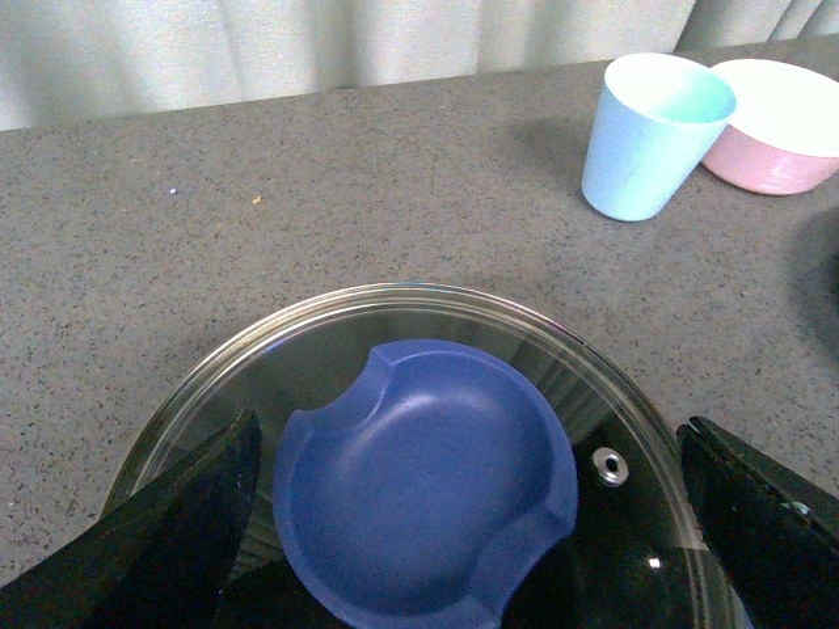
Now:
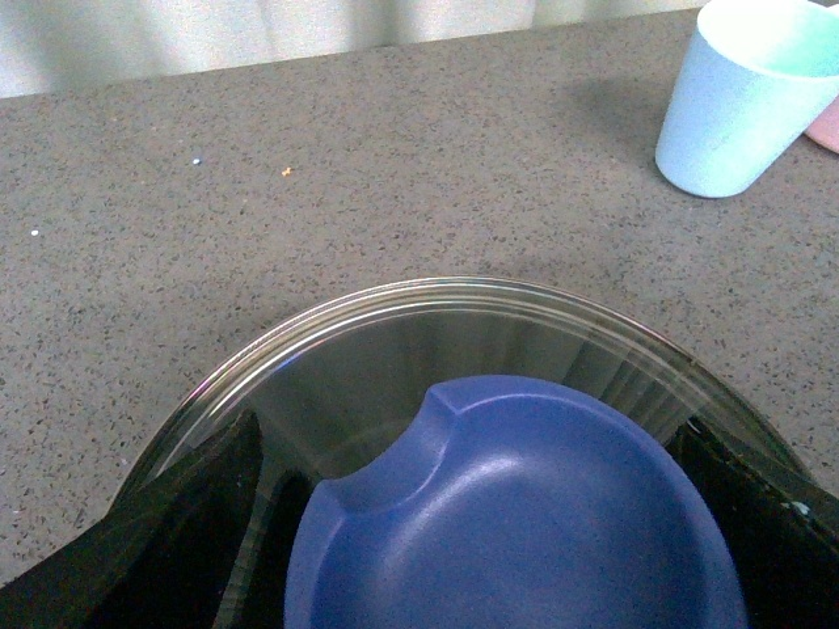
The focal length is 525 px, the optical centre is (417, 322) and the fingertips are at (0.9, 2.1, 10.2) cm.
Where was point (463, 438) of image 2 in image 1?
[398, 384]
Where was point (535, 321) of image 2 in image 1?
[472, 319]
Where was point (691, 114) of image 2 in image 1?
[606, 152]
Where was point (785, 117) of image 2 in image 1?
[680, 155]
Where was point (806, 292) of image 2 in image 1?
[705, 300]
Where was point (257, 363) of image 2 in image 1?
[234, 356]
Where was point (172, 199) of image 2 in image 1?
[151, 225]
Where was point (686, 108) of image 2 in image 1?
[601, 147]
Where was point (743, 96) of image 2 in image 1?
[645, 138]
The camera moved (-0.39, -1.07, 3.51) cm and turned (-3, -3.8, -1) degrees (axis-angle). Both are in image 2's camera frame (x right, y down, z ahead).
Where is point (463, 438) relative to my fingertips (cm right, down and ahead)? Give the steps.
Match in image 1: (398, 384)
Lens distortion: small
With the camera's turn undone = (398, 384) rotated by (3, 3.8, 1) degrees = (432, 356)
Shift in y = 356 - 438 = -82 px
Pixels from centre = 356 - 322 = 34 px
Depth = (focal length * move down - pixels from centre * move ahead) / shift = (525 * (-1.07) - 34 * 3.51) / (-82) = (-561.75 - 119.34) / (-82) = -681.09 / (-82) = 8.3 cm
Right of the camera = (x - centre x) * depth / focal length = (463 - 417) * 8.3 / 525 = 0.7 cm
Down from the camera = (y - centre y) * depth / focal length = (438 - 322) * 8.3 / 525 = 1.8 cm
From the fingertips = (right, down, depth) - fingertips = (0.7, 1.8, 8.3) - (0.9, 2.1, 10.2) = (-0.2, -0.3, -1.9) cm
Is that point where the fingertips would close? maybe
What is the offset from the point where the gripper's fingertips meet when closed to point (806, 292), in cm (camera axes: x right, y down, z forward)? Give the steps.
Match in image 1: (705, 300)
Lens distortion: small
With the camera's turn undone = (705, 300) rotated by (3, 3.8, 1) degrees = (754, 276)
Shift in x = 754 - 806 = -52 px
Pixels from centre = 754 - 417 = 337 px
Depth = (focal length * move right - pixels from centre * move ahead) / shift = (525 * (-0.39) - 337 * 3.51) / (-52) = (-204.75 - 1182.87) / (-52) = -1387.62 / (-52) = 26.7 cm
Right of the camera: about 20.1 cm
Down from the camera: about -1.5 cm
From the fingertips = (right, down, depth) - fingertips = (20.1, -1.5, 26.7) - (0.9, 2.1, 10.2) = (19.2, -3.6, 16.5) cm
Is that point where the fingertips would close? no
